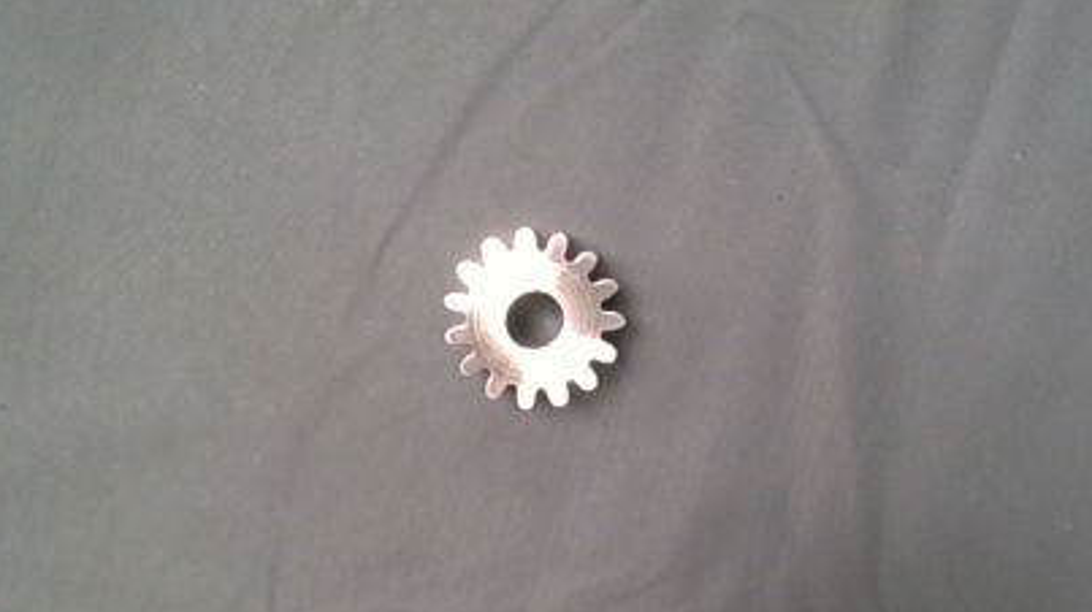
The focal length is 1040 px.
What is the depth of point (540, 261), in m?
0.292
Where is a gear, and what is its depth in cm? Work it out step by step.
Pixel: (518, 272)
Opposite edges: (535, 234), (535, 402)
Apparent size = 402 − 234 = 168 px
Physical size ≈ 4.7 cm
Depth = focal length × physical size / apparent size = 1040 × 4.7 / 168 = 29.1 cm
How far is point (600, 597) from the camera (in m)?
0.338
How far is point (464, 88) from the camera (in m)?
0.310
